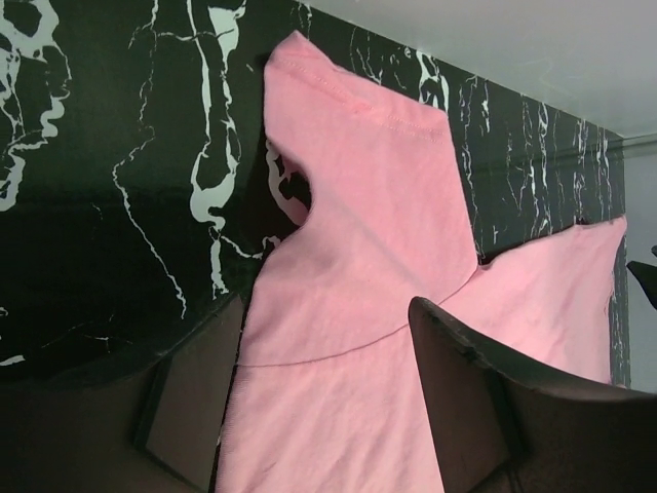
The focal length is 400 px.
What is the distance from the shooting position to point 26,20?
12.5cm

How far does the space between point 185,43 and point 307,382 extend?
0.16m

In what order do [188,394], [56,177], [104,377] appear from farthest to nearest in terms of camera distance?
[56,177]
[188,394]
[104,377]

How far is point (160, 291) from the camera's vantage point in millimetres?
154

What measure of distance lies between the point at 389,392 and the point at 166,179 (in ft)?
0.58

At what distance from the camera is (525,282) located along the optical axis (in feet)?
1.24

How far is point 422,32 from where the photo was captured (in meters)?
0.24

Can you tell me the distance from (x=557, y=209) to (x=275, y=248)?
1.297 ft

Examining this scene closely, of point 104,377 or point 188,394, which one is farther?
point 188,394

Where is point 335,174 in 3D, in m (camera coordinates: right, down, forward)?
(0.003, -0.041, 0.213)

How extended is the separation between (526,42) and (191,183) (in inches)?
9.54

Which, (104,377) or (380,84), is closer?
(104,377)

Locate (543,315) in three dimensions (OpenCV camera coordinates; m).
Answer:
(0.223, 0.068, 0.414)

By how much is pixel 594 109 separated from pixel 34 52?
546mm

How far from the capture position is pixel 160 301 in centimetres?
15.4

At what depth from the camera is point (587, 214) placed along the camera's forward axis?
0.53 metres

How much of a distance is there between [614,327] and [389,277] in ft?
1.91

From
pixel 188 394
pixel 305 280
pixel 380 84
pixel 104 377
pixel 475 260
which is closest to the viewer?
pixel 104 377

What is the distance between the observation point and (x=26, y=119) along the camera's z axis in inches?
4.93

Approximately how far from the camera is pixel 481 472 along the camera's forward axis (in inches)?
3.24

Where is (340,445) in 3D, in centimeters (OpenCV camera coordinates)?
(0.6, 10.6, 21.7)

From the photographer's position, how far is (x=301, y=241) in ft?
0.59

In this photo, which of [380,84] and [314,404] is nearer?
[314,404]
